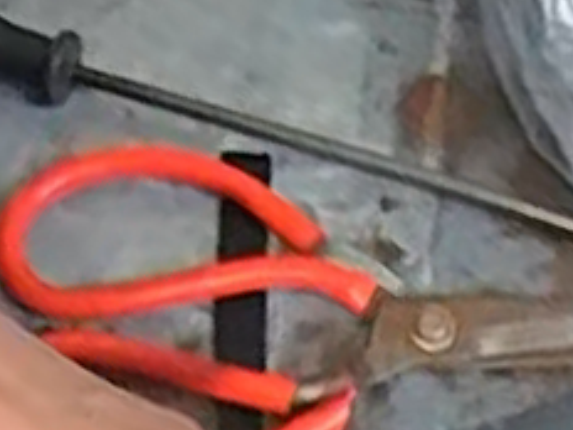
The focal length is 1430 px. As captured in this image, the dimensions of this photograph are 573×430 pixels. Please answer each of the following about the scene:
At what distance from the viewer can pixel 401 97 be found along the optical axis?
1.399 ft

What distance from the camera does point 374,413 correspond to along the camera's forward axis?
0.370 metres

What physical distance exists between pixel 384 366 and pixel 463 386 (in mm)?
23

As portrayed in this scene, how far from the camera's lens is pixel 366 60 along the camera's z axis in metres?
0.433

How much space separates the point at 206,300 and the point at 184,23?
9.7cm

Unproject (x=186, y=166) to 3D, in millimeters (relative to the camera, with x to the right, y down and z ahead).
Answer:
(-28, -13, 402)

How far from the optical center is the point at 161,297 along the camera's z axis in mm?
387

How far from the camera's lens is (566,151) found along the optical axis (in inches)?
15.43

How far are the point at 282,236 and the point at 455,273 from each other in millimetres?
49

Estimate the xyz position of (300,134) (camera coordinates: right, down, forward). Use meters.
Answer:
(0.004, -0.023, 0.413)

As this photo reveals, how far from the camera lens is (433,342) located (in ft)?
1.211

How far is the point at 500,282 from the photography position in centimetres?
38.9

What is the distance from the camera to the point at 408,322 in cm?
37.2

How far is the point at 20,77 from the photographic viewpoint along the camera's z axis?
42.4 cm

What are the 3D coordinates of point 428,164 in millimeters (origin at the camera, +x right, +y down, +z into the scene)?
(41, -14, 409)
